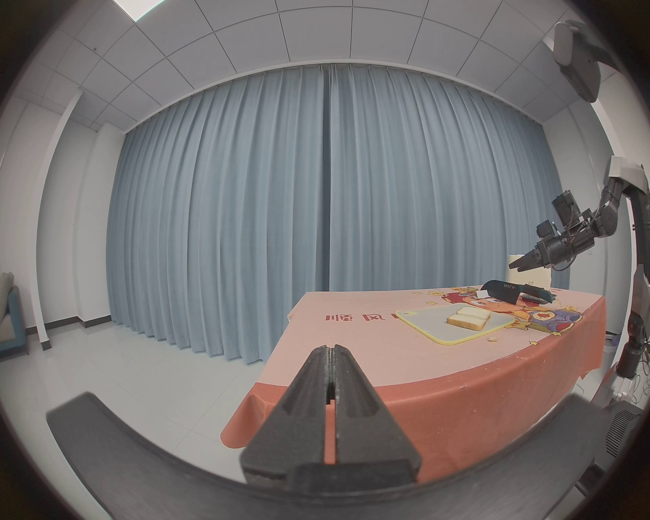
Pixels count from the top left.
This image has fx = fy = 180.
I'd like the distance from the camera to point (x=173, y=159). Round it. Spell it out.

four feet

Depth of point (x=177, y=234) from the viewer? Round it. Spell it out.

four feet

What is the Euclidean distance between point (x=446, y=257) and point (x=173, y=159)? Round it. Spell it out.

nine feet

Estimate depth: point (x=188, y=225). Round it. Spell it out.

four feet

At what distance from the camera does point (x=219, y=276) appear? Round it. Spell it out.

four feet

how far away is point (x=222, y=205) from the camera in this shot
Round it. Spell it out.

four feet

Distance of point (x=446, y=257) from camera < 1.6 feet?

no

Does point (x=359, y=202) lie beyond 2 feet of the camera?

yes

